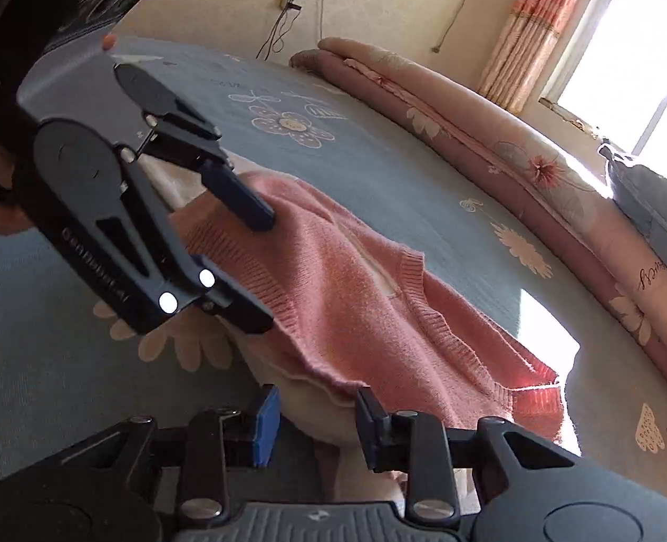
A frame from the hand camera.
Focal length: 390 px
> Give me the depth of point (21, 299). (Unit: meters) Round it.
Around 0.20 m
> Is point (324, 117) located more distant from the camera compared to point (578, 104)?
No
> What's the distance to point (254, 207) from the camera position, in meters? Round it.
Around 0.23 m
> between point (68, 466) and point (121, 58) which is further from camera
Point (121, 58)
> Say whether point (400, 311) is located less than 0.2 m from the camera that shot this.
No
